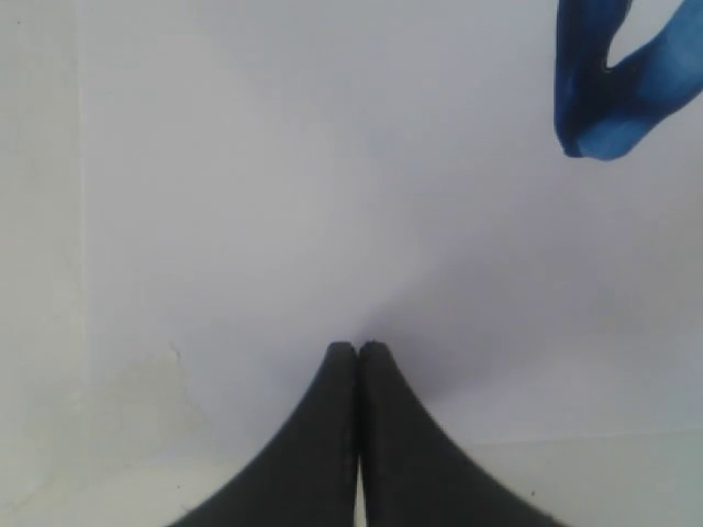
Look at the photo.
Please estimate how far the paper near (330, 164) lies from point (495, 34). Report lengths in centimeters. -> 5.1 cm.
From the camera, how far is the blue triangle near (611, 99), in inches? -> 5.2 in.
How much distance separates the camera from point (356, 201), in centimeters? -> 12.7 cm.
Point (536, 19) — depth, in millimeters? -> 131 mm.
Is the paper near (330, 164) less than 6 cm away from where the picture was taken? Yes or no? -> No.
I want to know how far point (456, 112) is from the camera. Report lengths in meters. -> 0.130 m.
